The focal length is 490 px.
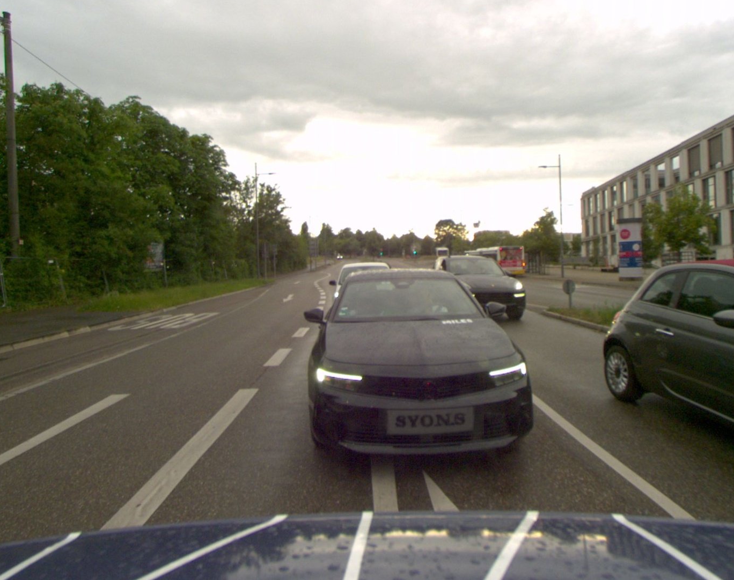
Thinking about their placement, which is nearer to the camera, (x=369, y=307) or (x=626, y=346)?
(x=626, y=346)

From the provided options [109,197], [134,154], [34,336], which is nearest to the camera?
[34,336]

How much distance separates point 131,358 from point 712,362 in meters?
9.60

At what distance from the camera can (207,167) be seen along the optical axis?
36.7 metres

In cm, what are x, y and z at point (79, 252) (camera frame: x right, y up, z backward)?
(-1410, 186, -2394)

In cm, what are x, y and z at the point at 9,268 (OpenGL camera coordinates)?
(-1364, 88, -1866)

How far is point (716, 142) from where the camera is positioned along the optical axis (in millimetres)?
49958

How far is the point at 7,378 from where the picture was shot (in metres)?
8.32

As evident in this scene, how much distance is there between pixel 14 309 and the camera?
17.9m

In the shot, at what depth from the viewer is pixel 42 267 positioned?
19857mm

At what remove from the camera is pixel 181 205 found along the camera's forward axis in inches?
1373

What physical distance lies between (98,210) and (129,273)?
589 centimetres

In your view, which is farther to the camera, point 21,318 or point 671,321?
point 21,318

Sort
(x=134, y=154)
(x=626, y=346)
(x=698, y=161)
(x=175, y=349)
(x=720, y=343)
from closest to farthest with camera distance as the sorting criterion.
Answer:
(x=720, y=343), (x=626, y=346), (x=175, y=349), (x=134, y=154), (x=698, y=161)

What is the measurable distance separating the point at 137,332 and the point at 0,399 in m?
6.81

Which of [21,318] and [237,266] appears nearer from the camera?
[21,318]

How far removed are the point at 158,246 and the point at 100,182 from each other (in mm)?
4451

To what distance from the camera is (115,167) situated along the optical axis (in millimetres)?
28568

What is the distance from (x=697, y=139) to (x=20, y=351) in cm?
6330

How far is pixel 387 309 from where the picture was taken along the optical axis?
6.57m

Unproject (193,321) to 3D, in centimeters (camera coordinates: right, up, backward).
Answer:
(-567, -99, -1603)

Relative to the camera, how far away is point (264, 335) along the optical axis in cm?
1201

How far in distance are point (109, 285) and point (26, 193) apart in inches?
220
